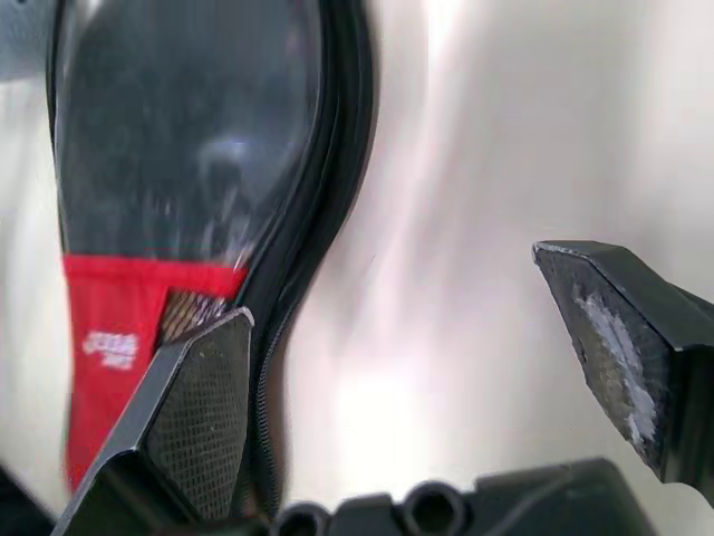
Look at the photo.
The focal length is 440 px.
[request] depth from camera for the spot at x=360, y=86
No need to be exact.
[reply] It's 15 centimetres away.
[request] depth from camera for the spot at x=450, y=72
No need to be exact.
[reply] It's 15 centimetres away.
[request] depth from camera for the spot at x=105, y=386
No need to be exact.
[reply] It's 18 centimetres away.
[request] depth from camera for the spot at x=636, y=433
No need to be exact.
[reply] It's 7 centimetres away.
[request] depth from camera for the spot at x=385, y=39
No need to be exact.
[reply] It's 15 centimetres away.
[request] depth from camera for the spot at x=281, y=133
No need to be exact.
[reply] It's 14 centimetres away.
